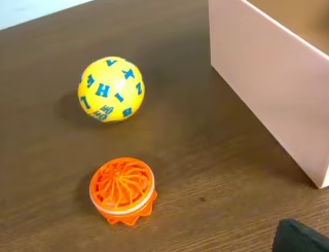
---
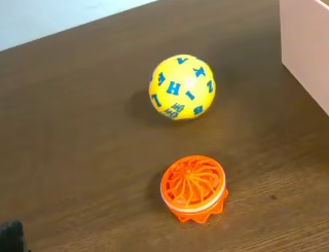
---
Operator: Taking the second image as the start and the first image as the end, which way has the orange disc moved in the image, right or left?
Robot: left
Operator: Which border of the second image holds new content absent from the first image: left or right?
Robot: left
